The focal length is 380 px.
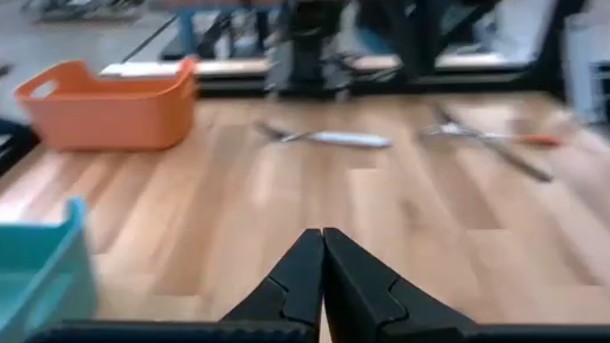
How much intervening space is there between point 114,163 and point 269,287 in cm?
44.7

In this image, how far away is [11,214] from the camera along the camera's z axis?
376 millimetres

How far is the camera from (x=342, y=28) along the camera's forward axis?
1.866 ft

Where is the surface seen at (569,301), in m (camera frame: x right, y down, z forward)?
(0.194, 0.095, 0.282)

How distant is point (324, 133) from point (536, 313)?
0.300 metres

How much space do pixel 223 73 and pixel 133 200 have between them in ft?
1.086

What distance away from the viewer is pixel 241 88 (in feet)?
1.978

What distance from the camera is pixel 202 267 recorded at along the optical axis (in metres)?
0.315

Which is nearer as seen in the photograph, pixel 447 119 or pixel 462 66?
pixel 447 119

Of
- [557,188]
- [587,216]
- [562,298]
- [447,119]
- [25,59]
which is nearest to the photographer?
[562,298]

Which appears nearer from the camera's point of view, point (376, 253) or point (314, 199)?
point (376, 253)

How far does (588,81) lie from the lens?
1.716ft

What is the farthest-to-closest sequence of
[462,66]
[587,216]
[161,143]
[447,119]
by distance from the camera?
[462,66], [447,119], [161,143], [587,216]

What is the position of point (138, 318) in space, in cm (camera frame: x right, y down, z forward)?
(-12.4, 10.9, 27.4)

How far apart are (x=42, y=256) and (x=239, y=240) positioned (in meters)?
0.159

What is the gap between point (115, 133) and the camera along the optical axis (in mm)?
458

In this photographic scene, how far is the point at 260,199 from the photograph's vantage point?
1.284 feet

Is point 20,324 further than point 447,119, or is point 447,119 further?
point 447,119

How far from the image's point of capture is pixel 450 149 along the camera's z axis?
1.520ft

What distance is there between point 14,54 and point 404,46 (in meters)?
4.293

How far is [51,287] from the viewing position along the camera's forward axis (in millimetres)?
218

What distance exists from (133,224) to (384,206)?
246mm

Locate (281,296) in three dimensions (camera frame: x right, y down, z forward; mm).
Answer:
(-4, 22, 65)
